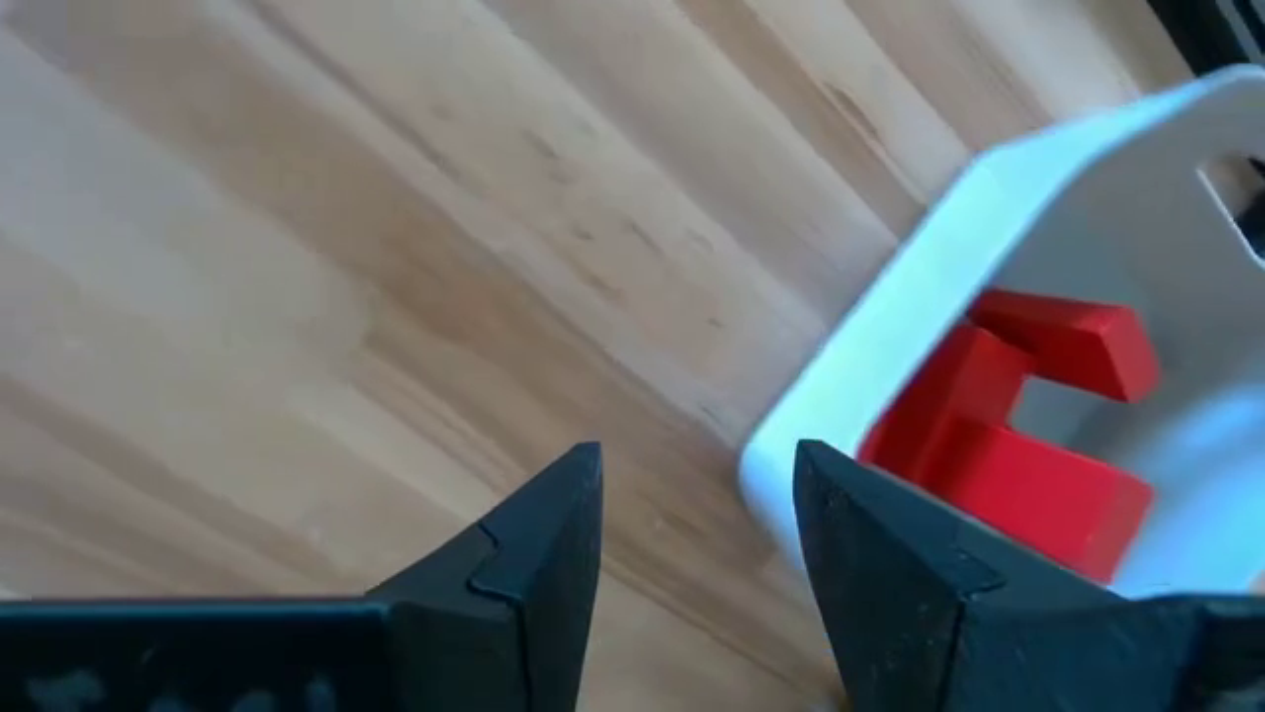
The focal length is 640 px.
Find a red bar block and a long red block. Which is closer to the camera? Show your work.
Red bar block: at (1064, 503), depth ≈ 18.4 cm
Long red block: at (1082, 337), depth ≈ 21.0 cm
Comparison: 18.4 < 21.0
Closer to the camera: red bar block
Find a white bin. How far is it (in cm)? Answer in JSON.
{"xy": [1082, 216], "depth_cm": 26.1}
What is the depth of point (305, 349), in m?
0.198
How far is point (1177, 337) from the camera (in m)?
0.272
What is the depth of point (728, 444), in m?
0.242
